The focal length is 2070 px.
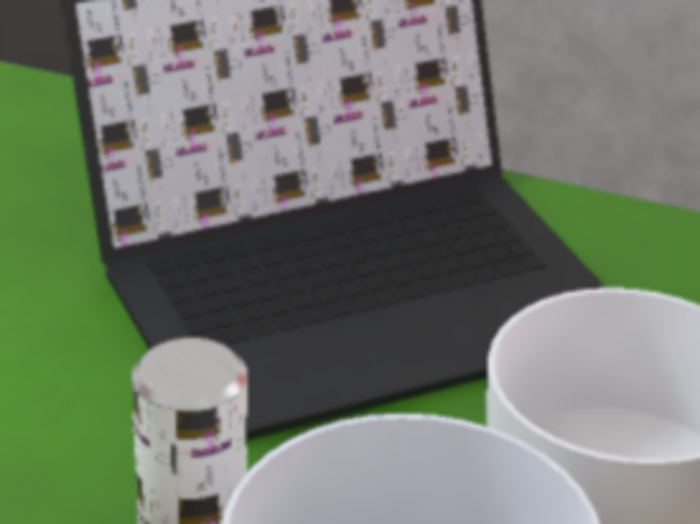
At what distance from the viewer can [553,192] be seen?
1.59 m

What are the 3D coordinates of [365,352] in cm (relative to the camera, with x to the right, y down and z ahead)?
(1.0, 6.0, 139.9)

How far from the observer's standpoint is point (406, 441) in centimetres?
118.7

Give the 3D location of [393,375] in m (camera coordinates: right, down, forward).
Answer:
(0.029, 0.075, 1.379)

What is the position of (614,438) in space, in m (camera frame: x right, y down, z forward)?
(0.170, 0.113, 1.342)

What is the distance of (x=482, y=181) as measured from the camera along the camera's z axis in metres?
1.58

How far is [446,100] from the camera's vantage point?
1559mm

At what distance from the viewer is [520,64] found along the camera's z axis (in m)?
2.88

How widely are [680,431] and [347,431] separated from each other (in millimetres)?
277

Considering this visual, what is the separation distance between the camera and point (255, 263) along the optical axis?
148.2cm

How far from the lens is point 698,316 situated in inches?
51.51

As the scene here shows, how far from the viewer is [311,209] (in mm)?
1534

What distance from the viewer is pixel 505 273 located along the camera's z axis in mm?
1477
